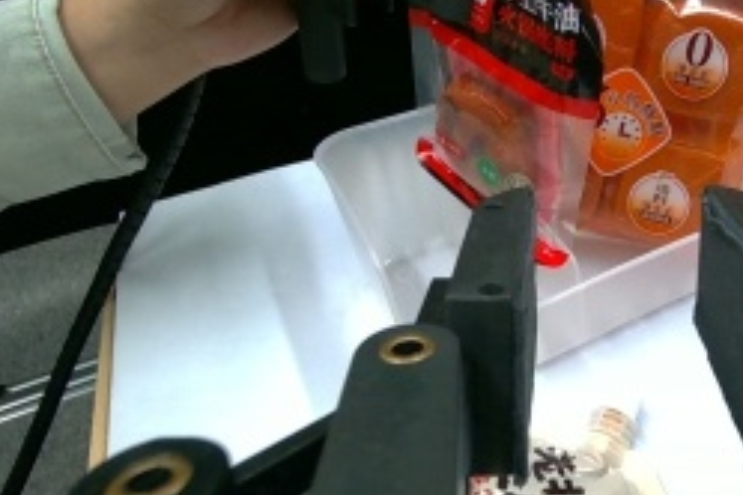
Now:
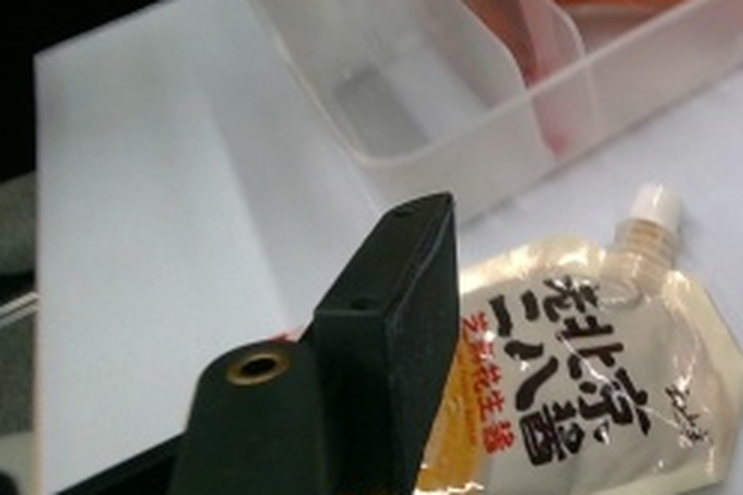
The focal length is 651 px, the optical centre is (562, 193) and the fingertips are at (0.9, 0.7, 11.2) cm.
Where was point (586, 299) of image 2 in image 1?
[565, 466]
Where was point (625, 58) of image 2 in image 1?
[608, 285]
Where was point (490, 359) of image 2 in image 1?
out of view
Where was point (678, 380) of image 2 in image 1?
out of view
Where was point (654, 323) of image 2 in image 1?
[615, 489]
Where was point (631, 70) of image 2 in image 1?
[611, 293]
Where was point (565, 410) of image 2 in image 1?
out of view
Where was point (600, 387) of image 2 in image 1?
out of view
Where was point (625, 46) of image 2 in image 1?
[609, 277]
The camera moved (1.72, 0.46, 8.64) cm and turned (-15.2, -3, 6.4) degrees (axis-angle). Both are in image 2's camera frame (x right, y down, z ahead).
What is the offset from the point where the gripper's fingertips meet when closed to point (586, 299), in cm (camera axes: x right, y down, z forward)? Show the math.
Same point in image 1: (565, 466)
Lens distortion: small
With the camera's turn undone = (565, 466) rotated by (15.2, 3, -6.4) degrees = (617, 276)
Parallax in x = 617 - 586 = 31 px
Pixels from centre = 617 - 562 = 55 px
Depth = (focal length × move right - pixels from centre × move ahead) / parallax = (651 × 1.72 - 55 × 8.64) / 31 = (1119.72 - 475.2) / 31 = 644.52 / 31 = 20.8 cm
Right of the camera = (x - centre x) × depth / focal length = (586 - 562) × 20.8 / 651 = 0.8 cm
Down from the camera = (y - centre y) × depth / focal length = (299 - 193) × 20.8 / 651 = 3.4 cm
Offset = (right, down, depth) - fingertips = (0.8, 3.4, 20.8) - (0.9, 0.7, 11.2) = (-0.1, 2.7, 9.6) cm
Would the fingertips close on that exact spot? no
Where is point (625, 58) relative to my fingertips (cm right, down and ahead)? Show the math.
Same point in image 1: (608, 285)
Lens distortion: small
With the camera's turn undone = (608, 285) rotated by (15.2, 3, -6.4) degrees = (643, 104)
Parallax in y = 104 - 58 = 46 px
Pixels from centre = 104 - 193 = -89 px
Depth = (focal length × move down - pixels from centre × move ahead) / parallax = (651 × 0.46 - (-89) × 8.64) / 46 = (299.46 - (-768.96)) / 46 = 1068.42 / 46 = 23.2 cm
Right of the camera = (x - centre x) × depth / focal length = (625 - 562) × 23.2 / 651 = 2.2 cm
Down from the camera = (y - centre y) × depth / focal length = (58 - 193) × 23.2 / 651 = -4.8 cm
Offset = (right, down, depth) - fingertips = (2.2, -4.8, 23.2) - (0.9, 0.7, 11.2) = (1.3, -5.5, 12.0) cm
Would the fingertips close on that exact spot? no
